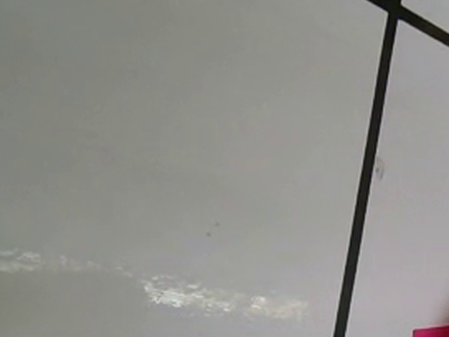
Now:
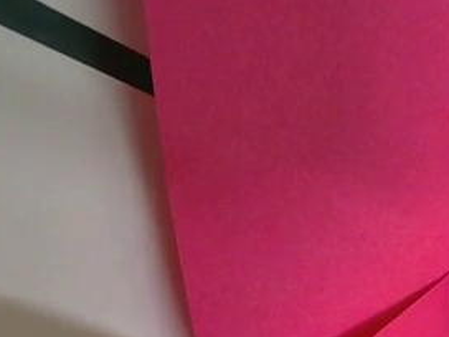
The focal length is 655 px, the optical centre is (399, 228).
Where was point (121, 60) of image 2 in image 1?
out of view
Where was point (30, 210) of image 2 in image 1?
out of view
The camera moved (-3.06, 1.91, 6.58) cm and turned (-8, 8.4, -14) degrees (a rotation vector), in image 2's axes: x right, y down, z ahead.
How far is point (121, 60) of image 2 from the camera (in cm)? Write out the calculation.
In image 1: out of view, so can't triangulate
Estimated depth ≈ 7.7 cm
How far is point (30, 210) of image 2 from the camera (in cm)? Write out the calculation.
In image 1: out of view, so can't triangulate
Estimated depth ≈ 7.4 cm
